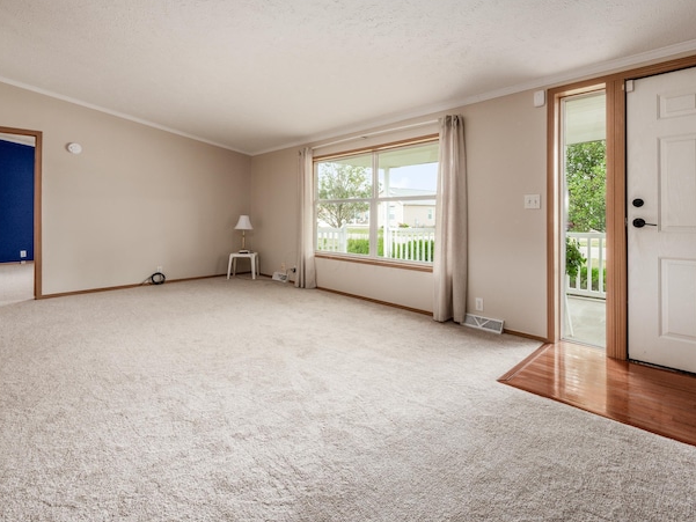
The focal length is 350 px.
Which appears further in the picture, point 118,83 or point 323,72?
point 118,83

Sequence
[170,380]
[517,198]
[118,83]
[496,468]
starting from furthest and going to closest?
[118,83] > [517,198] > [170,380] > [496,468]

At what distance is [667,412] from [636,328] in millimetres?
883

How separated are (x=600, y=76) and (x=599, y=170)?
3774 millimetres

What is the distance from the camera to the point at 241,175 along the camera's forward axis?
6.57m

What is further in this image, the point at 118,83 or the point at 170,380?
the point at 118,83

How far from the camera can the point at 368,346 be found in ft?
9.40

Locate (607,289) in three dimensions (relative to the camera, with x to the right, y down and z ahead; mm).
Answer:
(2001, 223, 2674)

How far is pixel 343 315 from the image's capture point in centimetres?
385

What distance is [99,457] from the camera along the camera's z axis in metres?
1.48

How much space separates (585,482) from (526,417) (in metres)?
0.47

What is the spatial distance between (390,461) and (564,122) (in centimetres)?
304

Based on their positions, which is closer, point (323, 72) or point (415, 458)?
point (415, 458)

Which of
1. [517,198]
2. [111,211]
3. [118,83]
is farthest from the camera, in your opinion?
[111,211]

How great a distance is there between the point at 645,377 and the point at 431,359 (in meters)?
1.39

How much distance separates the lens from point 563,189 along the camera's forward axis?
9.78 ft

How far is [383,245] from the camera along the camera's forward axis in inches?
180

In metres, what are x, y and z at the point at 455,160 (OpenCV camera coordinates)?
(1.06, -0.99, 3.44)

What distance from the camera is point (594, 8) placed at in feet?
6.74

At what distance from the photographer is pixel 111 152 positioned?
5.05 meters

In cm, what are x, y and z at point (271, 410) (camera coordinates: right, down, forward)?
(-40, 79, 188)

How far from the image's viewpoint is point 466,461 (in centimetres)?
146

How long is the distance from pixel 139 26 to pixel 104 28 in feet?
1.16
